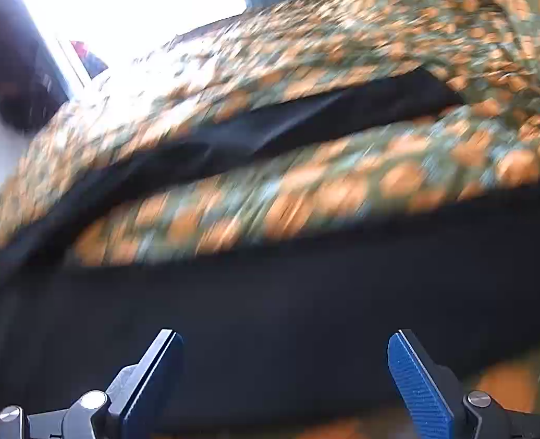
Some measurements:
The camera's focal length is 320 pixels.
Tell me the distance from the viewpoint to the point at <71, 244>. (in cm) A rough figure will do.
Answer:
I'd estimate 39 cm.
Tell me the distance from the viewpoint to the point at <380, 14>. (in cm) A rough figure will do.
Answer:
I'd estimate 75 cm.
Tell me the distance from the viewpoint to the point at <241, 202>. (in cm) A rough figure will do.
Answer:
I'd estimate 34 cm.
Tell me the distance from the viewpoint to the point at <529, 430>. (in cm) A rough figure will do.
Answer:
I'd estimate 5 cm.
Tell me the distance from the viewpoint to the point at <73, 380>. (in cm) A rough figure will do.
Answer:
I'd estimate 23 cm.
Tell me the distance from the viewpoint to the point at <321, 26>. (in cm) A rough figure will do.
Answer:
I'd estimate 84 cm.
